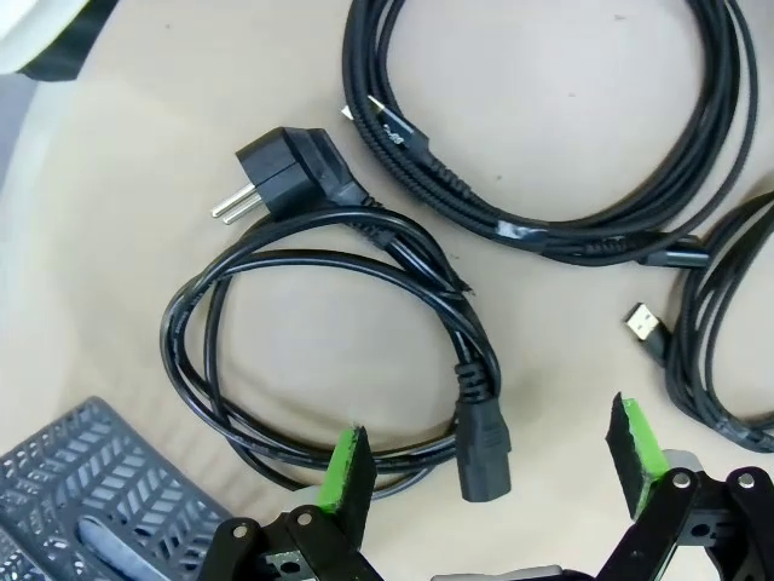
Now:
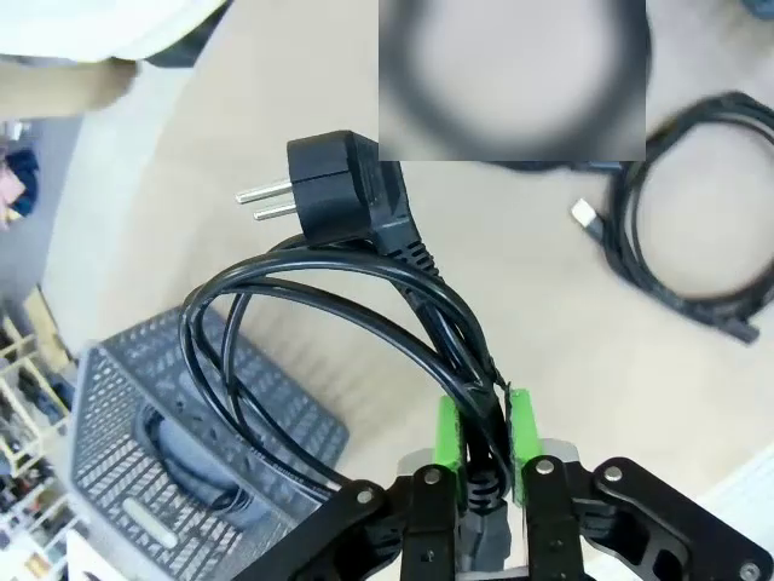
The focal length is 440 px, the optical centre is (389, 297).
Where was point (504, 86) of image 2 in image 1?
[549, 124]
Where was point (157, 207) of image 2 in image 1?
[40, 273]
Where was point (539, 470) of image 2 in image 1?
on the gripper
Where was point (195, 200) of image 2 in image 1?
[80, 269]
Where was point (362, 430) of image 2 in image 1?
hidden
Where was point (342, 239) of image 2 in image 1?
moved
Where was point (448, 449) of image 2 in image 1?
on the gripper
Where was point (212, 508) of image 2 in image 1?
out of view
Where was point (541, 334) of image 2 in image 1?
[561, 473]
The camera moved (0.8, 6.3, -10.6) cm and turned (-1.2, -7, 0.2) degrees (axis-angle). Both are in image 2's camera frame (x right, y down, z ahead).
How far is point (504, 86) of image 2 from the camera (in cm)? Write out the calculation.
Same point in image 1: (549, 124)
Lens distortion: too large to triangulate
Estimated depth ≈ 25.4 cm
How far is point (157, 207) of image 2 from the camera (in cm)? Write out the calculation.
Same point in image 1: (40, 273)
Lens distortion: too large to triangulate
Estimated depth ≈ 36.5 cm
